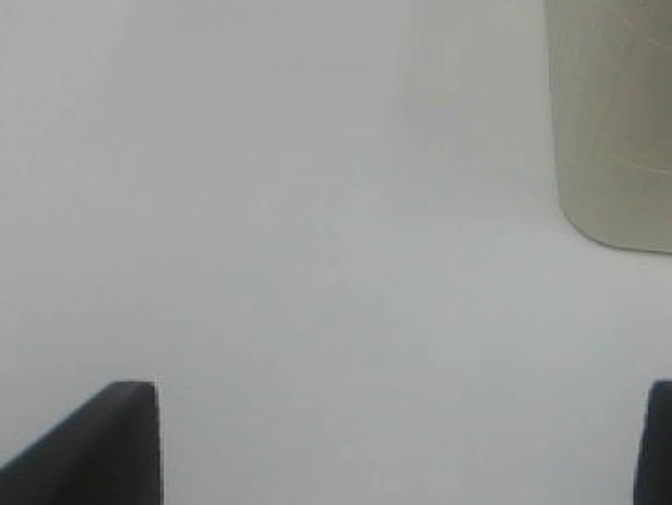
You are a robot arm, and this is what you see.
Camera distance of the spot at (505,150)? Report lengths in m. Number only. 0.493
Camera distance of the spot at (312,472)? Report lengths in m. Number only. 0.381
Camera distance of the spot at (551,188)? Report lengths in m. Number only. 0.478
Camera distance of the spot at (159,187)? Report lengths in m. Number only. 0.467
